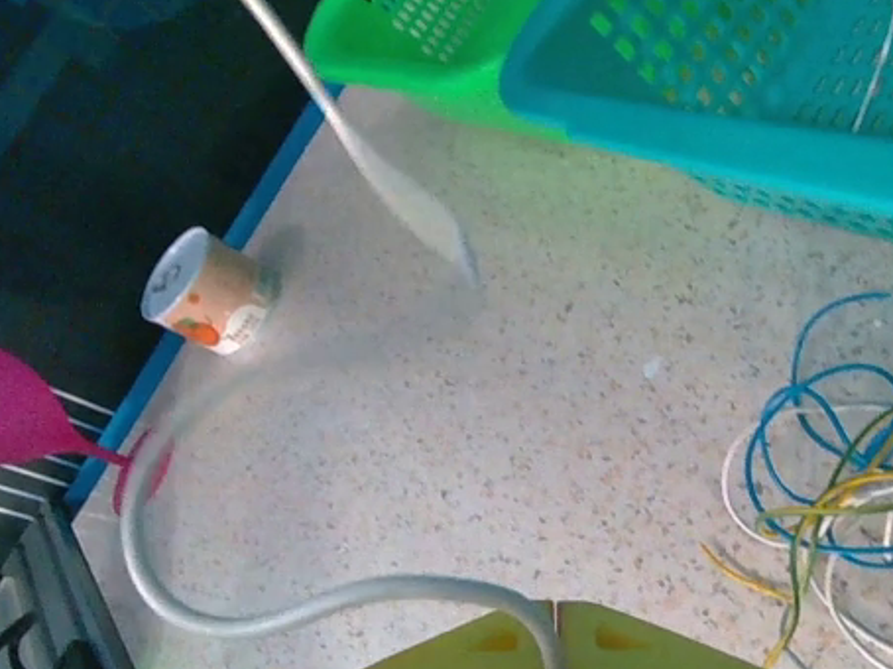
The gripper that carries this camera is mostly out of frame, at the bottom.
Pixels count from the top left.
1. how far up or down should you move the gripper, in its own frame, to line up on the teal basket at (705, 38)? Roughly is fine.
Up 2 inches
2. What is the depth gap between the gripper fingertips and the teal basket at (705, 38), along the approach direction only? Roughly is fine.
11 inches
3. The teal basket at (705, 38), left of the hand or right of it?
Right
